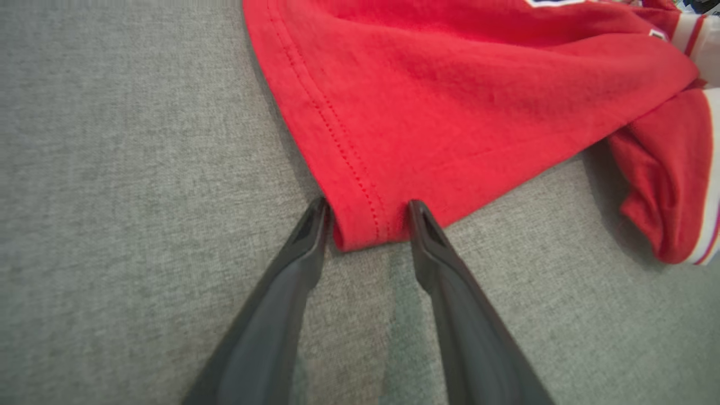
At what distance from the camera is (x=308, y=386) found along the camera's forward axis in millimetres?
78

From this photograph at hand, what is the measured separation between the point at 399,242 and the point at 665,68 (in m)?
0.18

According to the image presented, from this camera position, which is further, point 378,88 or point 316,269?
point 378,88

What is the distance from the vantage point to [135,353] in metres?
0.07

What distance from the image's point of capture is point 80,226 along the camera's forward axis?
0.08 meters

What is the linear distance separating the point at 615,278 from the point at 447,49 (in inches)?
5.57

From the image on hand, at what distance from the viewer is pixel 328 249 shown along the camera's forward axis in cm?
9.7

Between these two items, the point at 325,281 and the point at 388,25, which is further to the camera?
the point at 388,25

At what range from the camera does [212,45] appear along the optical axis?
122 millimetres

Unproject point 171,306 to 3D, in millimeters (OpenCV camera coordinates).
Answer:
(-53, 31, 76)

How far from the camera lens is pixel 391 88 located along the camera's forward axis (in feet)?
0.42

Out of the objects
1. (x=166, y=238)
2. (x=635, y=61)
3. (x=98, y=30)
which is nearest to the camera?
(x=166, y=238)

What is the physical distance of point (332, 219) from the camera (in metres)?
0.10

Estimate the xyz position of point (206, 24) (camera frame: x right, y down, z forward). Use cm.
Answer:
(-7.3, -8.1, 12.7)

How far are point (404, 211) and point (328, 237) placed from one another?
3.1 cm

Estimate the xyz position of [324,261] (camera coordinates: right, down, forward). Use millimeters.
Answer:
(-12, 22, 94)

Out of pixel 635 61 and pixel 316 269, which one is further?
pixel 635 61

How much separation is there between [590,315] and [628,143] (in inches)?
3.60

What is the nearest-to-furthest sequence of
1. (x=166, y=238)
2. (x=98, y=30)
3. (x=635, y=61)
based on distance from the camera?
(x=166, y=238) < (x=98, y=30) < (x=635, y=61)

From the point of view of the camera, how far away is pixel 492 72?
0.425 feet

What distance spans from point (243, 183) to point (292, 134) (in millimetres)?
27

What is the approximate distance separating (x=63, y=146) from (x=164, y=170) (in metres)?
0.03

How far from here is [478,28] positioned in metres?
0.16
